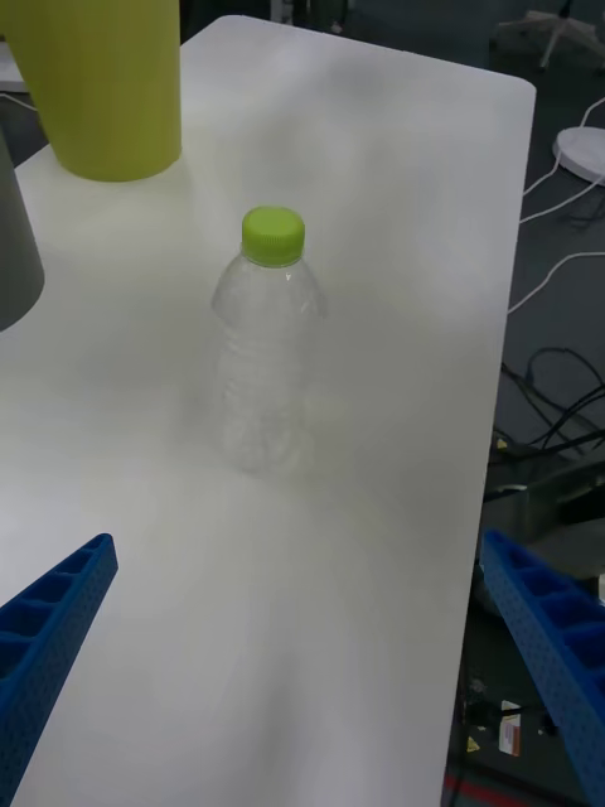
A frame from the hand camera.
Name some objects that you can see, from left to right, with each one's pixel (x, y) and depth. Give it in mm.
- yellow-green bin: [102, 77], 501 mm
- clear plastic bottle: [269, 303], 253 mm
- black cable: [519, 383], 1469 mm
- black cable: [527, 709], 778 mm
- black cable: [530, 376], 1486 mm
- black cable: [531, 388], 1457 mm
- white chair base: [579, 32], 2930 mm

